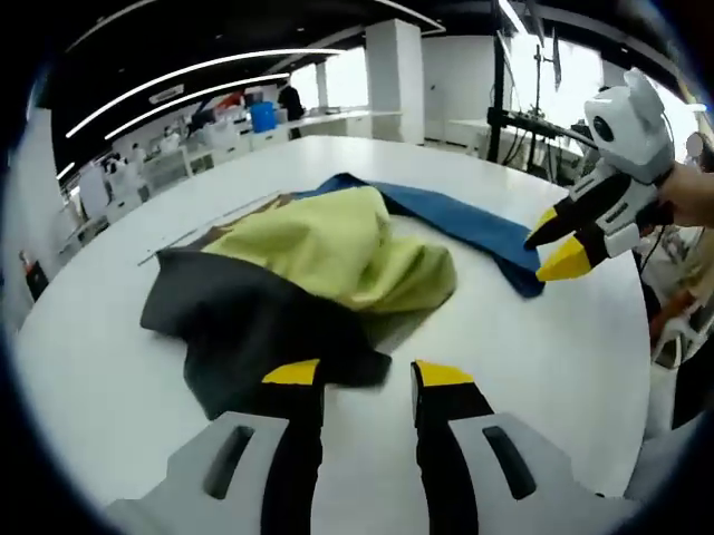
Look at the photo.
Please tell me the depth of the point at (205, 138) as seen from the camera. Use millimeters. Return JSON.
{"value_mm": 1708}
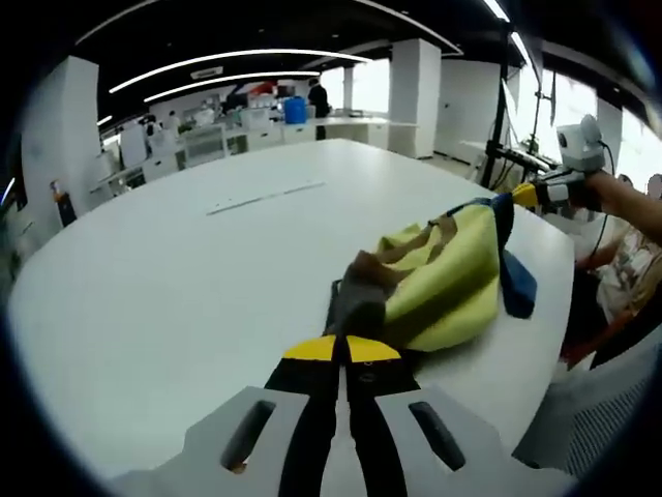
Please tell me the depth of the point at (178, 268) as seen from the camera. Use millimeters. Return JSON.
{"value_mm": 265}
